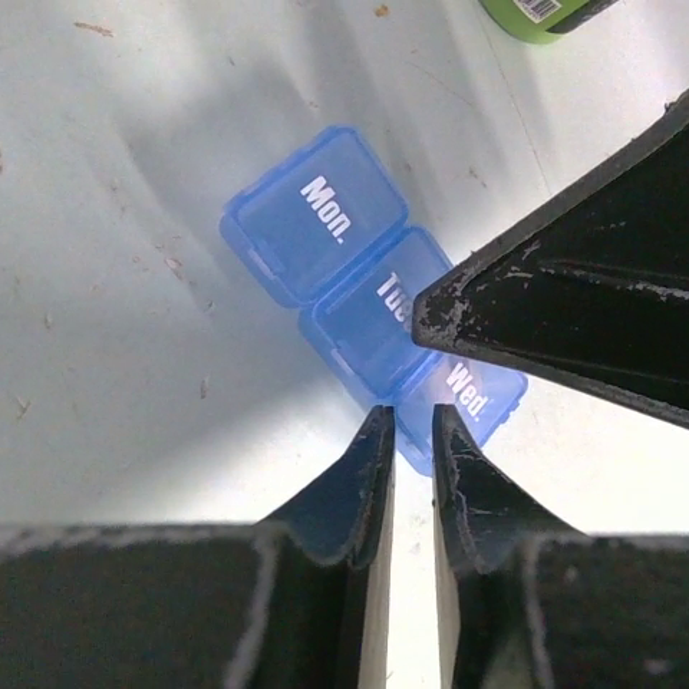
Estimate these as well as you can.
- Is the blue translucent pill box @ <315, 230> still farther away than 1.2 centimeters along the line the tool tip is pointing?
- Yes.
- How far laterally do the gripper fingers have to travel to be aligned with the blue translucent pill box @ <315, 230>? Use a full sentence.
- I need to move sideways to line up with the blue translucent pill box @ <315, 230>, and the move is 0.023 meters to the left.
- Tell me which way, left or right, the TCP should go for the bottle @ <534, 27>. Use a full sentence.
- Compared with the jaws, the bottle @ <534, 27> is off to the right.
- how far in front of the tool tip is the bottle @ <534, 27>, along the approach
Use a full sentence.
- Moving straight along its axis, the tool tip reaches the level of the bottle @ <534, 27> after 0.130 meters.
